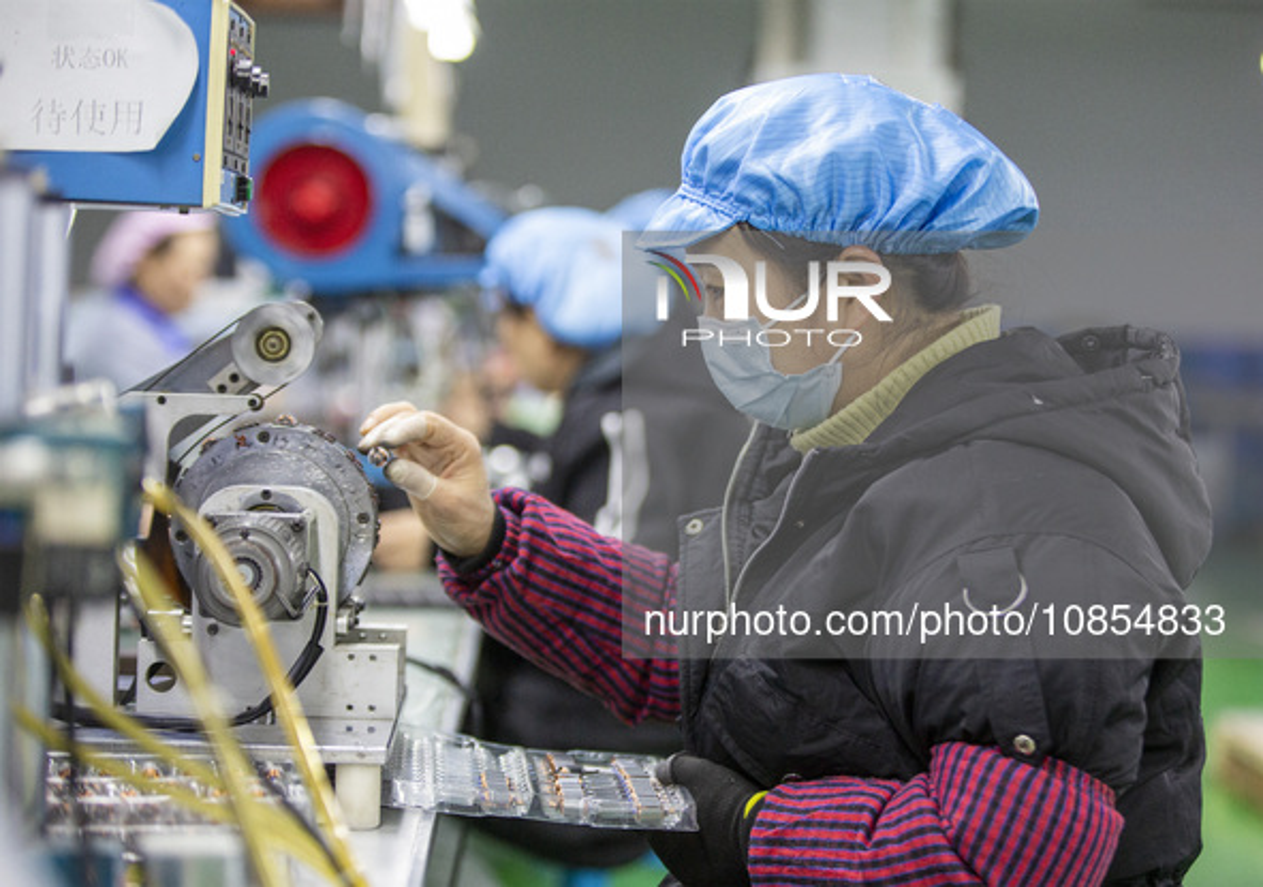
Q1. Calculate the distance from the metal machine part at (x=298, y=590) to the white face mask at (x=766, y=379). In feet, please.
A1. 1.2 ft

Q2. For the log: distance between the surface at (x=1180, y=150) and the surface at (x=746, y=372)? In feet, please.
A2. 1.3 ft

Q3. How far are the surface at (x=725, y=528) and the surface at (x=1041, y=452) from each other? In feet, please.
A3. 1.0 ft

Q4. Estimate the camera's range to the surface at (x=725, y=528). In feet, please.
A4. 5.2 ft

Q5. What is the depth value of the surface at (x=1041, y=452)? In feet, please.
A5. 4.6 ft

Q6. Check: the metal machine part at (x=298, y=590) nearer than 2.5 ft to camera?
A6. No

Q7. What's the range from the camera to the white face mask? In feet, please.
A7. 4.9 ft

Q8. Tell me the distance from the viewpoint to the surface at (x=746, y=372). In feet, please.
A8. 4.9 ft

